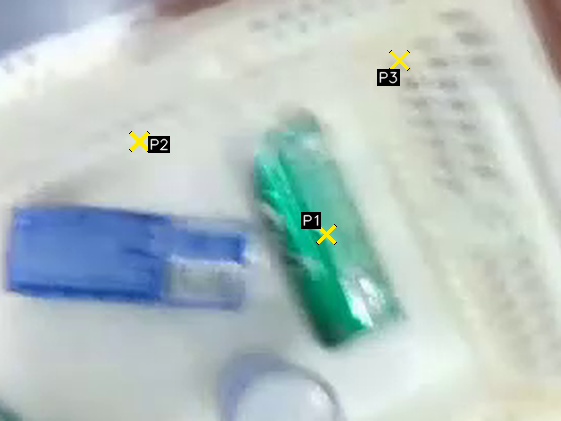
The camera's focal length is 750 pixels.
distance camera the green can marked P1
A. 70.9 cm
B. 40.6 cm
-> B
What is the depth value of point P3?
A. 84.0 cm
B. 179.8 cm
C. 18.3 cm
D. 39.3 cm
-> D
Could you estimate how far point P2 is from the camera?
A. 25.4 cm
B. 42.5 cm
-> B
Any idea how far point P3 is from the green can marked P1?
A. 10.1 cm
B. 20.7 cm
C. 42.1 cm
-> A
